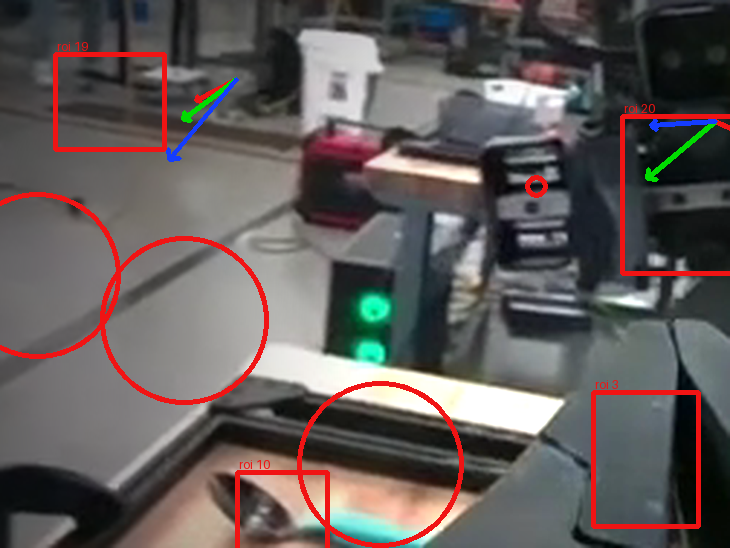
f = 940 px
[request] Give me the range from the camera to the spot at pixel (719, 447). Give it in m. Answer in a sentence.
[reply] The distance from the camera to the spot at pixel (719, 447) comes out to 0.08 metres.
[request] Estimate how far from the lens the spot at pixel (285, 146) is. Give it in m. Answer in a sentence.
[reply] From the viewpoint of this photo, the spot at pixel (285, 146) is 5.34 metres away.
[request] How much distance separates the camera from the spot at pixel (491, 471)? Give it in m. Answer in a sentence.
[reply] The estimated depth of the spot at pixel (491, 471) from the camera is 0.73 metres.
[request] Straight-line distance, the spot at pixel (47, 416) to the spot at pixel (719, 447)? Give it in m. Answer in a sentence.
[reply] The direct distance between the spot at pixel (47, 416) and the spot at pixel (719, 447) works out to 2.70 metres.
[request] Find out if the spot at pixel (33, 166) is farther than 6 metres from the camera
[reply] no
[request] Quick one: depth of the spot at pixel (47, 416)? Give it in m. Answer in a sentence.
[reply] The estimated depth of the spot at pixel (47, 416) from the camera is 2.63 metres.
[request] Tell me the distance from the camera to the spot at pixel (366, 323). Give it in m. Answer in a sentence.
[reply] The camera is separated from the spot at pixel (366, 323) by 2.36 metres.
